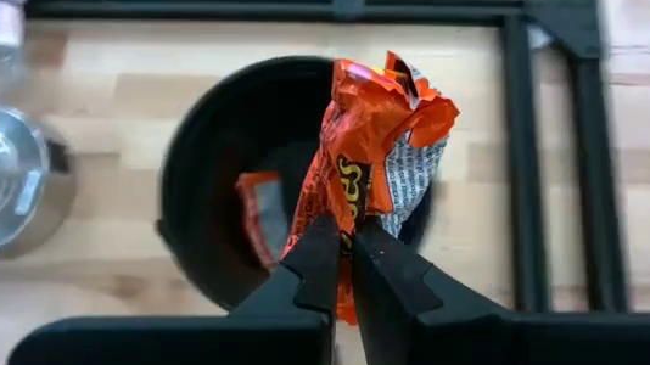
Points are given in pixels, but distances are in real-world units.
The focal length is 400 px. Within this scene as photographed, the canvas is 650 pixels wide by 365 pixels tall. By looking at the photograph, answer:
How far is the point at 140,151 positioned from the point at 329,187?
0.29m

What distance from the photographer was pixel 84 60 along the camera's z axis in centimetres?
35.6

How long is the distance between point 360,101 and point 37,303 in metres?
0.35

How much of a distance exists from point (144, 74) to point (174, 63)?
0.03 metres

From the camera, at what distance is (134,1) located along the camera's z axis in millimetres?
350

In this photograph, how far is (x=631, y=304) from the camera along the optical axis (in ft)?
0.97

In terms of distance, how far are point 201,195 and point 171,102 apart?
0.13 m

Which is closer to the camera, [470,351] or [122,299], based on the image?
[470,351]

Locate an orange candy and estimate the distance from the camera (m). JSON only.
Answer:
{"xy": [371, 135], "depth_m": 0.101}

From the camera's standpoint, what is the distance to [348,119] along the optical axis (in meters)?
0.10

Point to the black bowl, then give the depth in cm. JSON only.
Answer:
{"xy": [208, 159], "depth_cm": 26.0}

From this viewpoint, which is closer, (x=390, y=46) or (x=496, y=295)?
(x=496, y=295)

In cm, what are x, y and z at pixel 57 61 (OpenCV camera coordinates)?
(-24.9, -11.3, 35.6)

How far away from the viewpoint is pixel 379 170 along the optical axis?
10.4 centimetres

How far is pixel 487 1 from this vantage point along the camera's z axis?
1.097 ft

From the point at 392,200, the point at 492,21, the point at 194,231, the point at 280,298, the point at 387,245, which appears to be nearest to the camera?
the point at 280,298

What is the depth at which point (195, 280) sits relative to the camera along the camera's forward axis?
20.8 centimetres

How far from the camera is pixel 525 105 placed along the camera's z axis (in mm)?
318

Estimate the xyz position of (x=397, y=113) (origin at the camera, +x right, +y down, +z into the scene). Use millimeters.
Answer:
(19, -18, 102)
